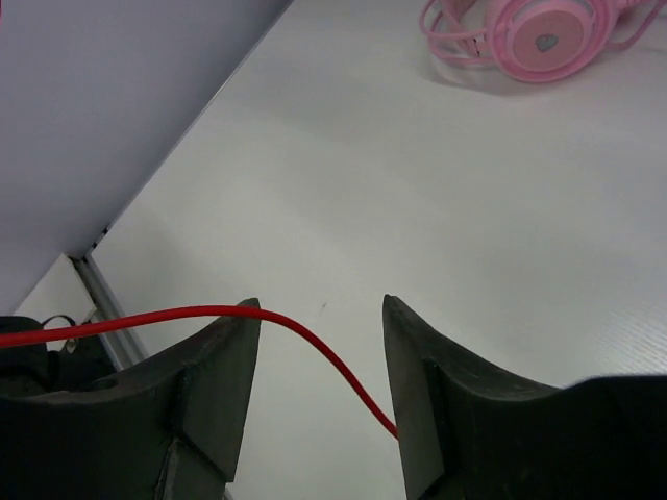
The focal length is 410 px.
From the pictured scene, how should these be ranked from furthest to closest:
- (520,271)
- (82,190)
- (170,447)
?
(82,190) > (520,271) > (170,447)

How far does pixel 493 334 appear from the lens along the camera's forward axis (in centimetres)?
32.2

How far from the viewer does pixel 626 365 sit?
274 millimetres

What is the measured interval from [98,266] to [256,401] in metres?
0.400

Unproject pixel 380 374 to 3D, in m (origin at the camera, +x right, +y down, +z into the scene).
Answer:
(0.039, 0.104, 0.353)

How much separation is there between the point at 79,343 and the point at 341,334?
410 millimetres

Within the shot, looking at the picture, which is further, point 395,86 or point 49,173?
point 49,173

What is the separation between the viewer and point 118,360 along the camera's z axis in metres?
0.517

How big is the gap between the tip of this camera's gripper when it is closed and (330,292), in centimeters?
26.3

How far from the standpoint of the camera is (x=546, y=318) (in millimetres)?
309

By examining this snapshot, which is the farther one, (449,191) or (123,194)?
(123,194)

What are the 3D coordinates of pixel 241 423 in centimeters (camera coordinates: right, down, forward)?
(-2.7, 4.8, 11.6)

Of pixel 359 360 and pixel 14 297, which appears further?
pixel 14 297

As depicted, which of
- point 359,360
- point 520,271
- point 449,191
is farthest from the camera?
point 449,191

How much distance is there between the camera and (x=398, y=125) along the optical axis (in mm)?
459

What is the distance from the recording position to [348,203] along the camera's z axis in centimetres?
44.8

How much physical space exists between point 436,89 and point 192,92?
0.458m

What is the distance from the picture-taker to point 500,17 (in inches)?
13.68

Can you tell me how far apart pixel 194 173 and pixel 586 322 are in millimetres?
534

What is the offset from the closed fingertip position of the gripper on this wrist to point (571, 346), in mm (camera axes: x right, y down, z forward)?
(175, 48, 144)

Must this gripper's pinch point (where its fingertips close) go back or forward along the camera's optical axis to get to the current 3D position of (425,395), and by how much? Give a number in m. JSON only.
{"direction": "back", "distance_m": 0.072}

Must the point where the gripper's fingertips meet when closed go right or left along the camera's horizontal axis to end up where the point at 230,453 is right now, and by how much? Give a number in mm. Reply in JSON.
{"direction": "left", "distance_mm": 22}

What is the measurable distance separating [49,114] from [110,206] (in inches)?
6.80

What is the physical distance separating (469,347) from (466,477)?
0.283 meters

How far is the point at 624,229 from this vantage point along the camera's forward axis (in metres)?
0.307

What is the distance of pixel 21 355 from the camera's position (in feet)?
1.377

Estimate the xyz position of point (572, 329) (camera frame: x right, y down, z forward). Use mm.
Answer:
(173, 56, 297)
